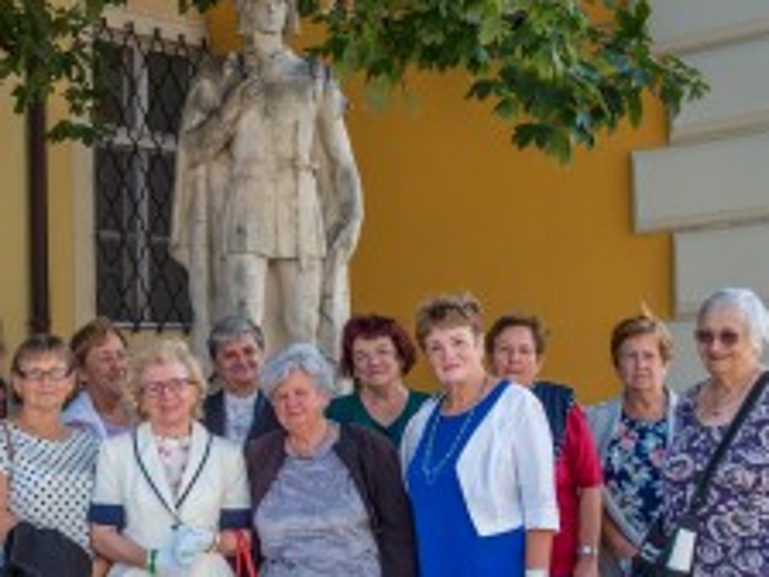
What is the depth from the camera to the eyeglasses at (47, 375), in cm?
441.4
